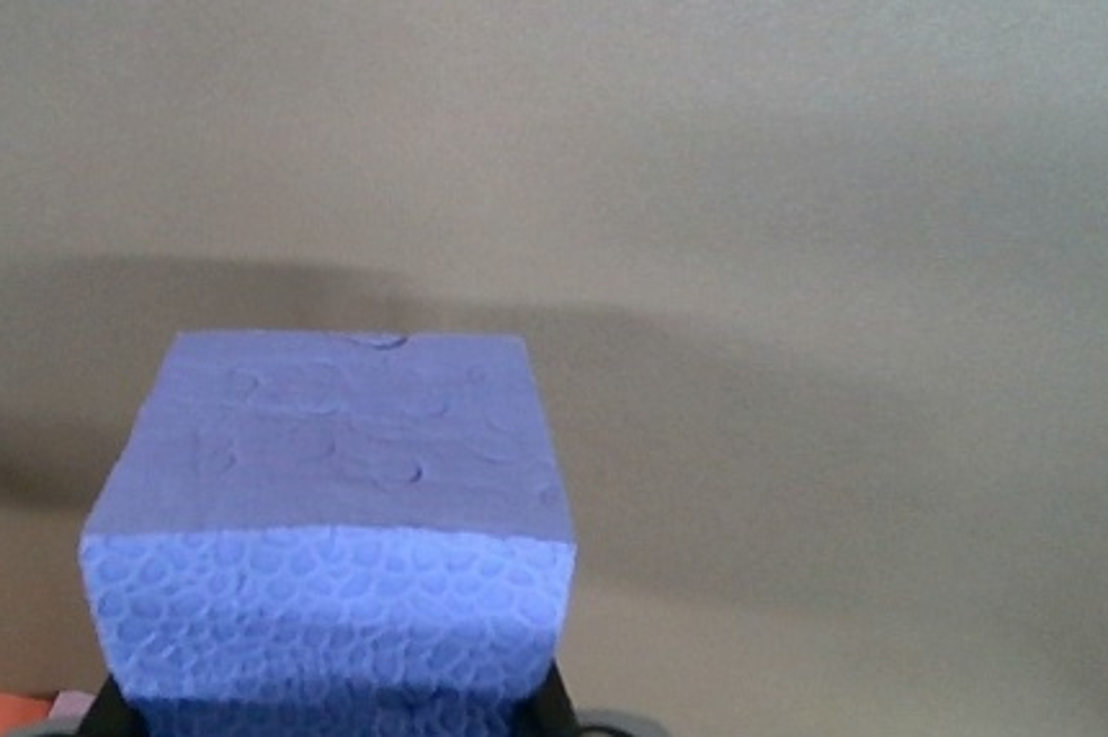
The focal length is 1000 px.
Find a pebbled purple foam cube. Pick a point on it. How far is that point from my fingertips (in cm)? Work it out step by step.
Where the fingertips would meet: pixel (342, 653), depth: about 16.4 cm
Pebbled purple foam cube: pixel (331, 516), depth: about 11.8 cm
Forward = object depth - fingertip depth = 11.8 - 16.4 = -4.6 cm
Right of the fingertips: about 0.2 cm
Down from the fingertips: about -3.3 cm
Total distance = sqrt(forward^2 + right^2 + down^2) = sqrt((-4.6)^2 + 0.2^2 + (-3.3)^2) = 5.7 cm
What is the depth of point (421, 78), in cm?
21.2
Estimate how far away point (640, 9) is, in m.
0.206
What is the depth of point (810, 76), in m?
0.210
